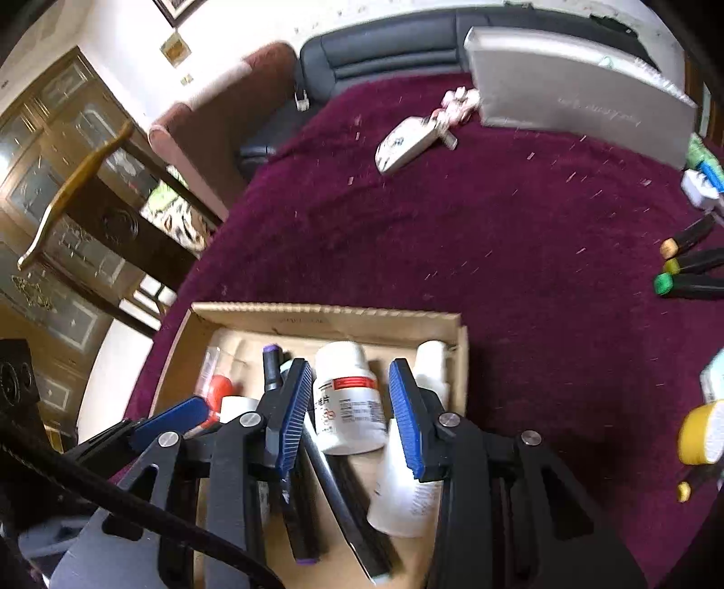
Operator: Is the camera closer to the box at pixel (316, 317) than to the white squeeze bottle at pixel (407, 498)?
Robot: nope
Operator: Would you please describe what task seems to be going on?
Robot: The gripper seems to be reaching for a white bottle, perhaps to pick it up or having just put it down.
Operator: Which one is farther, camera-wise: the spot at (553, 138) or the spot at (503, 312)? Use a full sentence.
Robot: When the spot at (553, 138) and the spot at (503, 312) are compared by camera distance, the farther is the spot at (553, 138).
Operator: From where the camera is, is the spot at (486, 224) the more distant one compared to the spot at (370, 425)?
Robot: yep
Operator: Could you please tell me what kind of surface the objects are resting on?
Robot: They are resting on a table covered with a dark purple or maroon cloth.
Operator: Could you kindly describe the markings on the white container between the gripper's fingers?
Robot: It has a printed label with a red band and small dark text.
